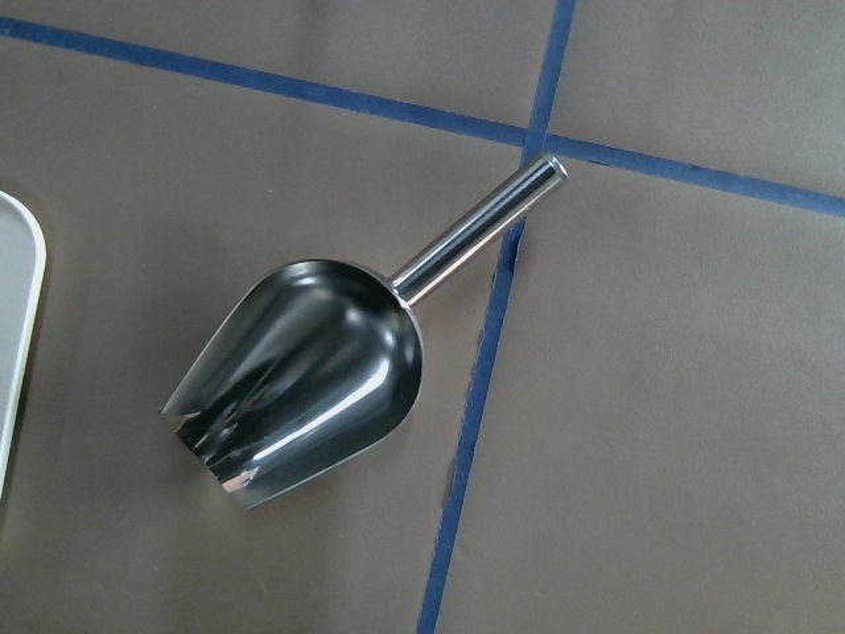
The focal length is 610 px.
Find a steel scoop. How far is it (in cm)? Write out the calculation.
Pixel: (310, 383)
Endpoints: (204, 463), (554, 156)
Span in pixels = sqrt((554 - 204)**2 + (463 - 156)**2) = 466 px
Real span ~ 23.5 cm
Distance from the camera = focal length * real span / span in pixels = 610 * 23.5 / 466 = 30.8 cm
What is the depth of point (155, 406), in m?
0.335
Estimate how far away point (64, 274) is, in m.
0.331
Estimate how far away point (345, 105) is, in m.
0.326
